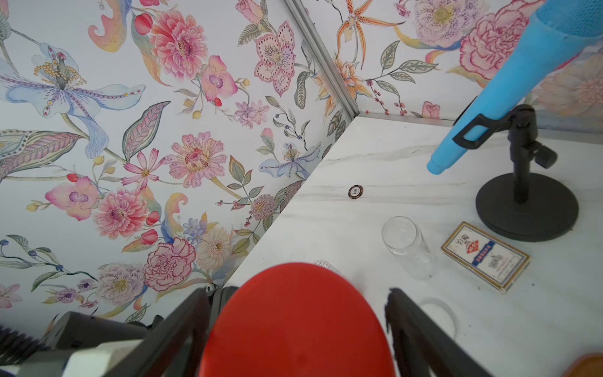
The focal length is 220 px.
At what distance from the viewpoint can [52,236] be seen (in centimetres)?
49.1

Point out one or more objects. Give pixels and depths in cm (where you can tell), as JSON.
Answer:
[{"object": "black stand", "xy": [526, 209], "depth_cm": 34.3}, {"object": "empty clear glass", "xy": [406, 245]}, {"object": "red lid", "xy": [297, 330], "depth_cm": 7.5}, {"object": "card box", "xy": [485, 257], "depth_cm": 34.2}, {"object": "poker chip", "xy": [356, 191], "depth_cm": 58.7}]

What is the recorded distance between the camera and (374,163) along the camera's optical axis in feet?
1.97

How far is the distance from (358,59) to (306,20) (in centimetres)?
18.4

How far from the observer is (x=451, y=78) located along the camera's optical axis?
465mm

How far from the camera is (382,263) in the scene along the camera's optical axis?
447 mm

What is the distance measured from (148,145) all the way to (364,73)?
1.998ft

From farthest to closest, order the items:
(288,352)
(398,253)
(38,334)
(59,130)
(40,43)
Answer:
(38,334), (59,130), (40,43), (398,253), (288,352)

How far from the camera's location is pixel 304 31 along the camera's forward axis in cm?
63.0

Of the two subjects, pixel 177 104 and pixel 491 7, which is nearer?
pixel 491 7

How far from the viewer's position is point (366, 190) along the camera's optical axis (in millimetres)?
567

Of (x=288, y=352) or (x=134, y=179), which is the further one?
(x=134, y=179)

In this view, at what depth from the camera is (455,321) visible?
0.34 metres

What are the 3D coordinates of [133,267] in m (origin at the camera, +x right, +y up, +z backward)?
(-0.461, -0.203, -0.602)

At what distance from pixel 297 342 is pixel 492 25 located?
0.51 m

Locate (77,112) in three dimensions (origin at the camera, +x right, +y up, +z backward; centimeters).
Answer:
(-47.5, 14.9, -45.0)

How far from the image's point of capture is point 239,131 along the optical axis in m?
0.64

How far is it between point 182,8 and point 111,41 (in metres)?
0.17
